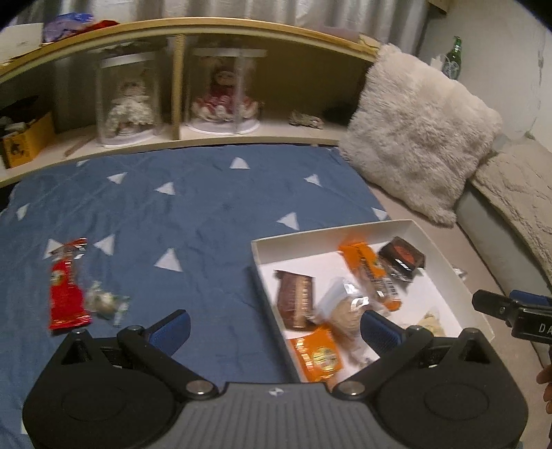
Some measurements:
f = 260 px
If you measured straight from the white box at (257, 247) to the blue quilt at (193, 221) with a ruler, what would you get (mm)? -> Approximately 123 millimetres
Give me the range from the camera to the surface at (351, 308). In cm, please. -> Approximately 31.1 centimetres
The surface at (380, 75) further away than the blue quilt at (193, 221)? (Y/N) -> Y
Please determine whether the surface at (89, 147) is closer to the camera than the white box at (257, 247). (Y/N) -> N
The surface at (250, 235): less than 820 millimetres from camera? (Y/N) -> Y
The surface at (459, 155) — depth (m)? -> Approximately 0.457 metres
